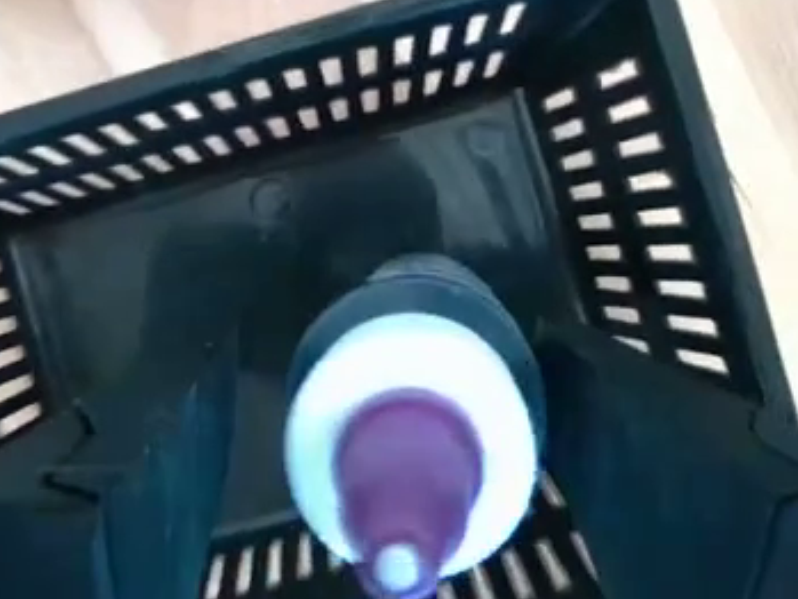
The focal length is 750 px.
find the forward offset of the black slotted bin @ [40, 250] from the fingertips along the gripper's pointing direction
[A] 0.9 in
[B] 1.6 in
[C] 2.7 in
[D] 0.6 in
C
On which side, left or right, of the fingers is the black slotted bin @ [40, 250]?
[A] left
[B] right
A
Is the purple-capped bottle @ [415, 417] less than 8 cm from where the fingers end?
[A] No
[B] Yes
B
